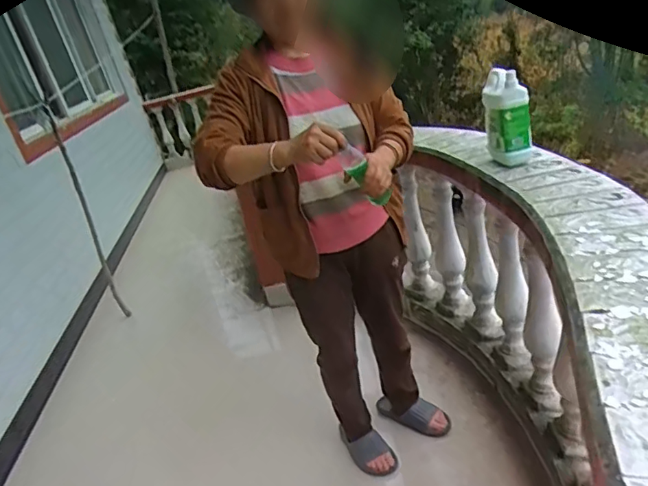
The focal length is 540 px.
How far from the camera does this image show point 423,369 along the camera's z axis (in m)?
2.059

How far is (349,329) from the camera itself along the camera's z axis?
1548 mm

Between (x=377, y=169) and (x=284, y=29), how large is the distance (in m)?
0.441

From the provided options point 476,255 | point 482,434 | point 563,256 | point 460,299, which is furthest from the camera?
point 460,299

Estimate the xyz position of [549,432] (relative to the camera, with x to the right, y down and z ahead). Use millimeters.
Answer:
(625, 524, 1489)

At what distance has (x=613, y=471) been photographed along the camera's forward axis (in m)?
0.546

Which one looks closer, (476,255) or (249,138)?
(249,138)

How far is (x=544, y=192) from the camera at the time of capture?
1.241 m

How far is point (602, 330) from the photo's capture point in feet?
2.423

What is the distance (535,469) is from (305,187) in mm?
1008

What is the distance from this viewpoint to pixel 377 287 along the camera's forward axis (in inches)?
59.48

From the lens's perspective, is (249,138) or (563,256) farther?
(249,138)

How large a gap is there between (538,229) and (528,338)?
0.615 metres

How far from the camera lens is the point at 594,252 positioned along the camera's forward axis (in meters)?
0.942

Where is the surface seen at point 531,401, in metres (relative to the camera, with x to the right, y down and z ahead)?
(0.622, 0.476, 1.609)

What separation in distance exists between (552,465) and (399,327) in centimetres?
54.4

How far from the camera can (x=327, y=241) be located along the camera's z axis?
133.2 centimetres

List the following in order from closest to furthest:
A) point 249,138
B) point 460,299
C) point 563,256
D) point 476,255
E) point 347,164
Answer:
point 563,256 < point 347,164 < point 249,138 < point 476,255 < point 460,299

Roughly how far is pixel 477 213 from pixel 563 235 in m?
0.817

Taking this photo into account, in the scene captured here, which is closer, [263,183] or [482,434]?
[263,183]

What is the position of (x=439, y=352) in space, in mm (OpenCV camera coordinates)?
(451, 427, 2096)

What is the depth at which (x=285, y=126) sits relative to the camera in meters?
1.271

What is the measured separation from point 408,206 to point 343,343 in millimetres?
788
